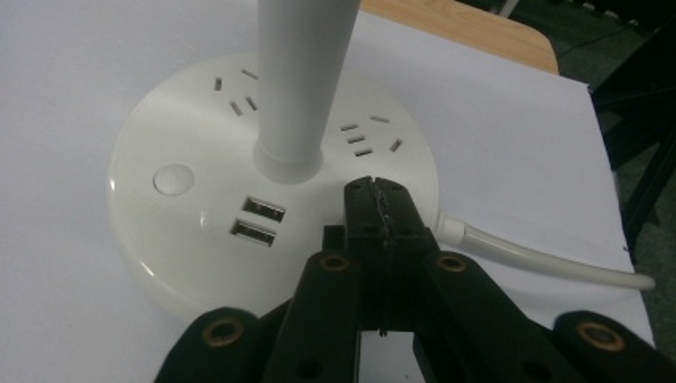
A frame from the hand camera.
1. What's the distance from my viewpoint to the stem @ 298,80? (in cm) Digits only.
8.5
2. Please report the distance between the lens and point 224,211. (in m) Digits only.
0.108
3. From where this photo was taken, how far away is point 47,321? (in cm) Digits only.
10.9
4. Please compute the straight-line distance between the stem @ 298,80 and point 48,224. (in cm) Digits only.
11.0
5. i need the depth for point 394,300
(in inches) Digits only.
3.1
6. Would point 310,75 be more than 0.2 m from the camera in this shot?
no
